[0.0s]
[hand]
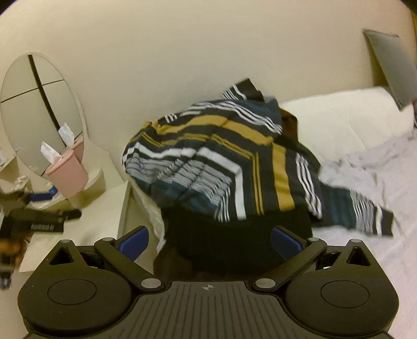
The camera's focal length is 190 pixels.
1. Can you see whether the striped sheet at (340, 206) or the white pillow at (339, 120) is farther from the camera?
white pillow
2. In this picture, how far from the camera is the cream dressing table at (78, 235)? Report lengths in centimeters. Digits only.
56.8
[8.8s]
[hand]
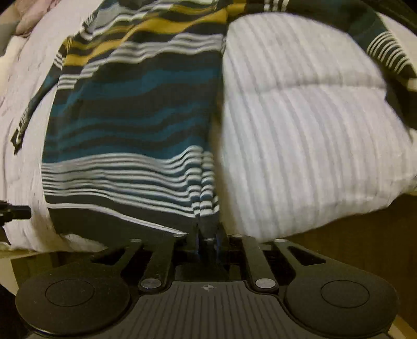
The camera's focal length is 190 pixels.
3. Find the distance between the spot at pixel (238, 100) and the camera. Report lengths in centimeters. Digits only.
21.7
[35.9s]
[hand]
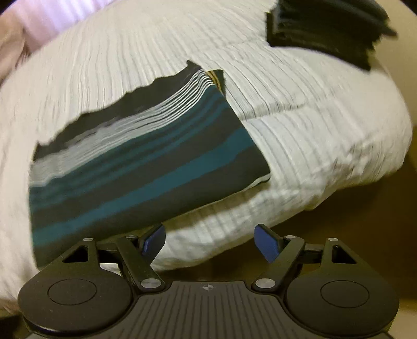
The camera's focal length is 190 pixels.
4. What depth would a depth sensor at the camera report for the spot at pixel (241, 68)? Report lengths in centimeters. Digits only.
38.8
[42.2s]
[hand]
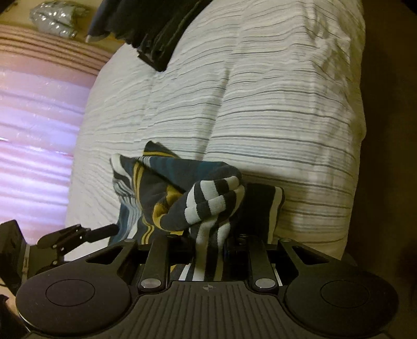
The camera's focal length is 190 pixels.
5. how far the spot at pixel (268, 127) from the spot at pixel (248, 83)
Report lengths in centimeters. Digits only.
7.3
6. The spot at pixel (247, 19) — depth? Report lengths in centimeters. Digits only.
22.9
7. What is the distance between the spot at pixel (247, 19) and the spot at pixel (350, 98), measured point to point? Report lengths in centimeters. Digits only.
20.1
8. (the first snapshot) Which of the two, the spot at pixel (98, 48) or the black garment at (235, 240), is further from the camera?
spot at pixel (98, 48)
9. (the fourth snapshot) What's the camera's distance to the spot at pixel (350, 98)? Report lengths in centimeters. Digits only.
16.7
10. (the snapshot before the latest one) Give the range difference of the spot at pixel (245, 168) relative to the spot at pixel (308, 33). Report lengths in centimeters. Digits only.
-11.1
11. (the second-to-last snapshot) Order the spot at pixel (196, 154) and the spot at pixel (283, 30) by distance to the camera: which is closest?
spot at pixel (196, 154)
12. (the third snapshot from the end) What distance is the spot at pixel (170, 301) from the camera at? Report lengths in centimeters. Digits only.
4.9
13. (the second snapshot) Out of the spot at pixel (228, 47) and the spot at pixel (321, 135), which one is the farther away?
spot at pixel (228, 47)
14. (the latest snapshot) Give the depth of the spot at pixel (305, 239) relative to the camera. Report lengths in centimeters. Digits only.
16.2
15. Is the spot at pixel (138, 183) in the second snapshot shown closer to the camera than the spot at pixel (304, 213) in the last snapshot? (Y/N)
N.
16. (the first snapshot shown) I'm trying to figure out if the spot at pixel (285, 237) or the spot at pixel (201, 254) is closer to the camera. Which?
spot at pixel (285, 237)
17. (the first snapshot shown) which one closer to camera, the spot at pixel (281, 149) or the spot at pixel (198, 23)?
spot at pixel (281, 149)
